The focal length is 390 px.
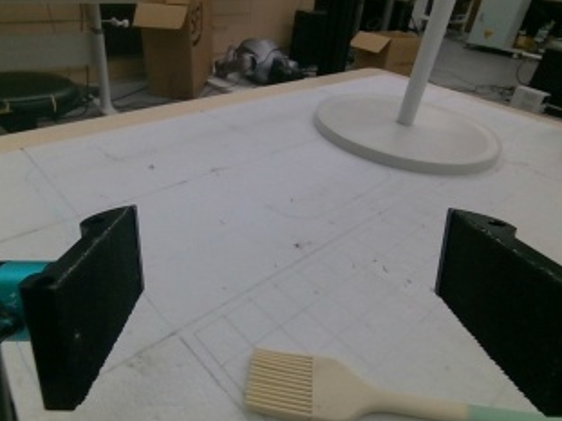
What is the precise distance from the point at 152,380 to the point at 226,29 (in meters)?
3.100

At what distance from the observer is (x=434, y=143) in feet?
1.412

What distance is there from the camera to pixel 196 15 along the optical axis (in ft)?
7.078

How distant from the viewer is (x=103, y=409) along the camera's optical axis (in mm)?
160

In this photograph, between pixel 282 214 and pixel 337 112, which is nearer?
pixel 282 214

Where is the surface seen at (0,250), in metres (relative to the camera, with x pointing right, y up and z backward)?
(-0.173, -0.025, -0.228)

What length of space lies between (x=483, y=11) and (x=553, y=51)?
2367mm

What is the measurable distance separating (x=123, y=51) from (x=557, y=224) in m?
2.629

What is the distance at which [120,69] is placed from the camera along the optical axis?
245.6 centimetres

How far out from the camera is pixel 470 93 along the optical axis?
3.216 m

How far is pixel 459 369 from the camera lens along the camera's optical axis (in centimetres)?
20.5

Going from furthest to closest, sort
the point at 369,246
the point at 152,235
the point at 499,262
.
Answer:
1. the point at 369,246
2. the point at 152,235
3. the point at 499,262

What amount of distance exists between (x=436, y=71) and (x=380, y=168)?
384.3 centimetres

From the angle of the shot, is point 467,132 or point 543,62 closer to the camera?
point 467,132

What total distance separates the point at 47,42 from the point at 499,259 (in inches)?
79.25

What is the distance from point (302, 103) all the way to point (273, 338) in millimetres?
387

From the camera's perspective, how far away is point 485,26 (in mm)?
4775

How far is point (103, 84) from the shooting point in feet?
5.970

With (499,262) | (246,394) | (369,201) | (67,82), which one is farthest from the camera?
(67,82)

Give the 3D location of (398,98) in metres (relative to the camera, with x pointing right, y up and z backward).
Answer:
(0.160, 0.154, -0.552)

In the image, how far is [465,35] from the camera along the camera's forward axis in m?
5.090

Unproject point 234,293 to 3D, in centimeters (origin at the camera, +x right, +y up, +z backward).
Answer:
(-2.8, -4.8, -22.7)

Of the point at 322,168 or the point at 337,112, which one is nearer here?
the point at 322,168
